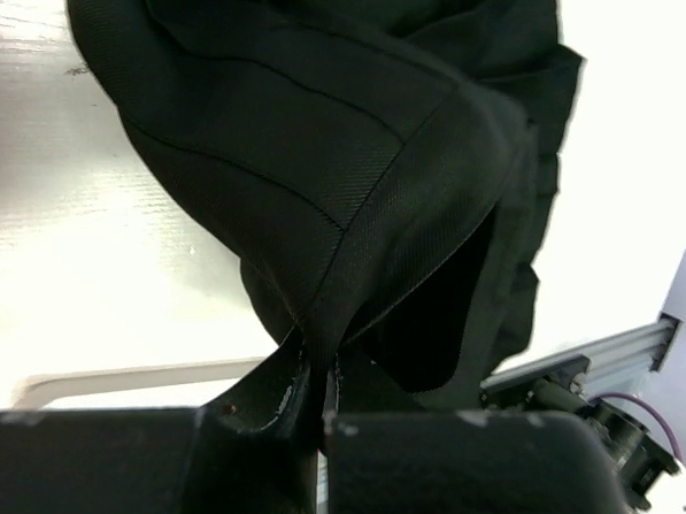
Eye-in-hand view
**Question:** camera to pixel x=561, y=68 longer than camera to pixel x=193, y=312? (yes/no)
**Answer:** yes

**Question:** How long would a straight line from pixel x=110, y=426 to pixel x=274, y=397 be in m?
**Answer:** approx. 0.050 m

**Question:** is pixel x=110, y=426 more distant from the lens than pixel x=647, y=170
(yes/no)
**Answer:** no

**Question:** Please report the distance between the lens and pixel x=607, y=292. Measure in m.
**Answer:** approx. 0.558 m

